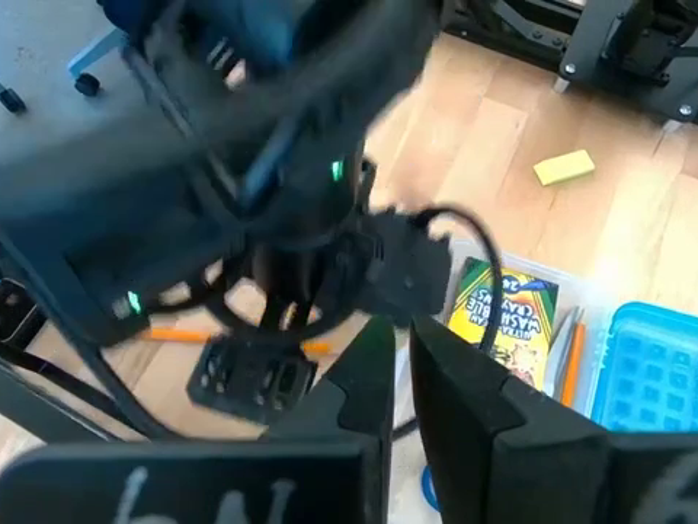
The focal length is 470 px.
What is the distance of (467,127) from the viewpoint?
0.439 m

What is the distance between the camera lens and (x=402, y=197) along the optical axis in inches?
16.26

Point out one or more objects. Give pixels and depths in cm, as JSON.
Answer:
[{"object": "yellow-green crayon box", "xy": [505, 323], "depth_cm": 32.9}, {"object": "blue perforated tray", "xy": [691, 393], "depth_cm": 33.1}]

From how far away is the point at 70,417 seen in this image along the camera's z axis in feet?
0.589

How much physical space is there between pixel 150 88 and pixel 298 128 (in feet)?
0.171

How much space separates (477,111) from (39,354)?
0.433 m

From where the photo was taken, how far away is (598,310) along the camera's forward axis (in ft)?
1.206

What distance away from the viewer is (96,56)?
1478 mm

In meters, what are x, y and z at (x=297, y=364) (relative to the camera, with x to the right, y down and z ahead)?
(-0.026, 0.052, 0.239)

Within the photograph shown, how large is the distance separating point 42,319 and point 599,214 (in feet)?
1.554

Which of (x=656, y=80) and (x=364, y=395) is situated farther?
(x=656, y=80)

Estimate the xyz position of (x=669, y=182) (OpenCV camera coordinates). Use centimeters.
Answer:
(29.0, -7.2, 41.0)

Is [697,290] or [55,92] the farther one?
[55,92]

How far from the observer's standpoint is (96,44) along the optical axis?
149.5 centimetres

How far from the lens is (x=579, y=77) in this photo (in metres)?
0.426

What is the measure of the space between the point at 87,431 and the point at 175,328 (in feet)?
0.652

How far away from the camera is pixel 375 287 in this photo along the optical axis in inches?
9.31
